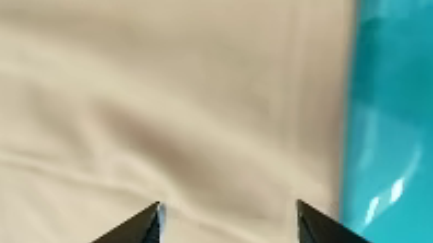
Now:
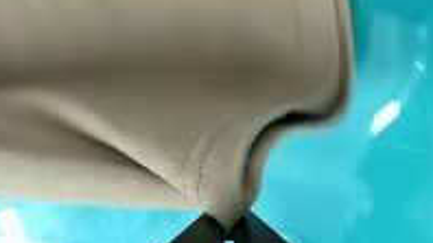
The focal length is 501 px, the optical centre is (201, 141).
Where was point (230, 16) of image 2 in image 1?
out of view
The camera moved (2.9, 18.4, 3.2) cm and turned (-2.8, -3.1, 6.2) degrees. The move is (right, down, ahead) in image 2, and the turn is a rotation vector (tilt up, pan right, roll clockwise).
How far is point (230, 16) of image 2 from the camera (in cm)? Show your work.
Same point in image 1: out of view, so can't triangulate
Depth by eye ≈ 27.4 cm
